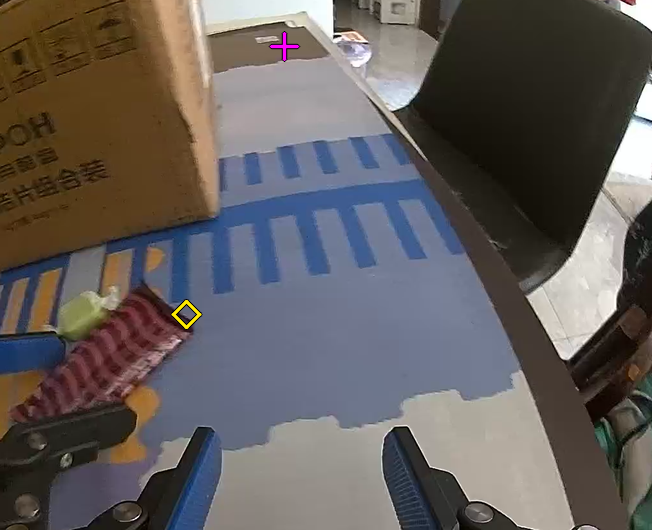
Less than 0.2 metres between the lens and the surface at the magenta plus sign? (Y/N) N
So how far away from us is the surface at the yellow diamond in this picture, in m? It's 0.177 metres away.
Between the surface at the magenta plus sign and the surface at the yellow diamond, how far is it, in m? The distance is about 0.385 metres.
